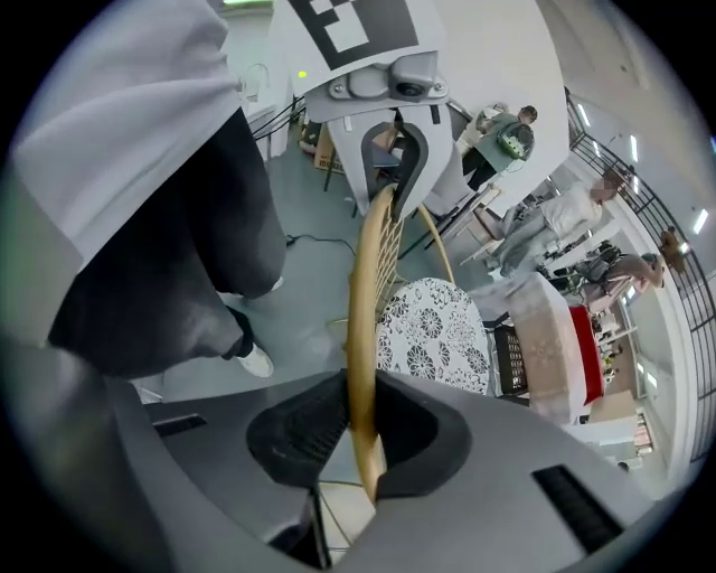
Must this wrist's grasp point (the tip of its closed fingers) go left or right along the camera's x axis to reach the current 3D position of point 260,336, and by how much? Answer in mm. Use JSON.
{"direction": "left", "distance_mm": 468}

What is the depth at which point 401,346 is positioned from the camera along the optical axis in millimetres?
376

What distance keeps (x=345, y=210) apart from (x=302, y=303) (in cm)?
78.4

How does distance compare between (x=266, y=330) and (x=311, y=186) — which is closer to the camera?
(x=266, y=330)

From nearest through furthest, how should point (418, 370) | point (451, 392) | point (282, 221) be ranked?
point (451, 392) < point (418, 370) < point (282, 221)

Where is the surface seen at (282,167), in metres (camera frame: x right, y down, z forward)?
(-0.712, -1.079, 1.254)

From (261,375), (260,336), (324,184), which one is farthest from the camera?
(324,184)

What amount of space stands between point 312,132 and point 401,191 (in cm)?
185.8

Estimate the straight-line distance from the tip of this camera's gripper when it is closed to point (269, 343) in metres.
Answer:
0.77

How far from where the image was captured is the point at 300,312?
2.679 ft

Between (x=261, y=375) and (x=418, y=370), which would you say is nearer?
(x=418, y=370)

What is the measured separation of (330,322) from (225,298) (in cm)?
56.1

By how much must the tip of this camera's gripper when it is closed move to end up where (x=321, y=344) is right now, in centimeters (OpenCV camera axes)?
(-18.7, 22.6, 68.0)

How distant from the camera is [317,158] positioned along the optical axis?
1280mm

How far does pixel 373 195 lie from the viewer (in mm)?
149

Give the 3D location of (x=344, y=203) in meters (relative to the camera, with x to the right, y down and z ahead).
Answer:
(-0.138, -0.663, 1.251)

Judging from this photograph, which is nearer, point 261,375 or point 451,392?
point 451,392

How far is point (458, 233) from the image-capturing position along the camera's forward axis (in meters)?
1.76

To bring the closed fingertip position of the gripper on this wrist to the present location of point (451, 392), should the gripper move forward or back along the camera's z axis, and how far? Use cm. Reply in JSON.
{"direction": "back", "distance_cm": 3.6}

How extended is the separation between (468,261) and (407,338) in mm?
1664

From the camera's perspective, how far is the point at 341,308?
0.90 metres

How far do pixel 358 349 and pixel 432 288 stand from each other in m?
0.41

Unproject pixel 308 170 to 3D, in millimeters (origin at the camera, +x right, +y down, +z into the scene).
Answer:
(-480, -1048, 1309)

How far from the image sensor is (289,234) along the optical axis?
98.9 centimetres

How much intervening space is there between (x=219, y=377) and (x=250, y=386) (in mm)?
147

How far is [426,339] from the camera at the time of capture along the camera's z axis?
1.382ft

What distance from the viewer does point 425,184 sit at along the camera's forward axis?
0.445ft
